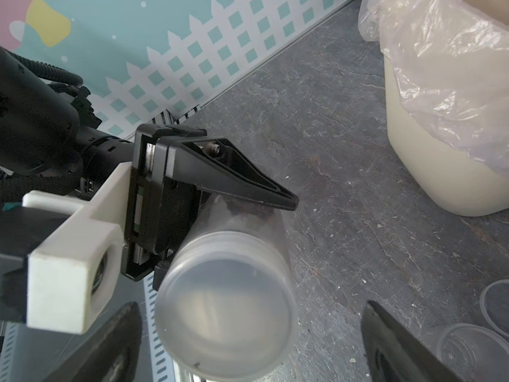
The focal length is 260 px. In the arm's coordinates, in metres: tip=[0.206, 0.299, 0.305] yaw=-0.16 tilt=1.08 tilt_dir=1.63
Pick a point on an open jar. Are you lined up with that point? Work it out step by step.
Open jar: pixel (481, 355)
Spot straight below the gripper: (253, 323)
Error right in the picture ≈ 0.146 m
Error up in the picture ≈ -0.008 m
Picture right, in the arm's axes = (cos(yaw), sin(yaw)) = (cos(-0.16), sin(-0.16)) = (0.987, -0.159)
Picture up, in the arm's axes = (-sin(yaw), cos(yaw)) = (0.159, 0.987)
Move = error right · picture right + error up · picture up = 0.146 · (0.987, -0.159) + (-0.008) · (0.159, 0.987) = (0.143, -0.031) m
Target = tip + move = (0.206, 0.299) + (0.143, -0.031) = (0.349, 0.268) m
Distance to move = √(0.143² + (-0.031)²) = 0.146 m
Lined up (within 0.02 m)? 0.146 ≥ 0.02, so no
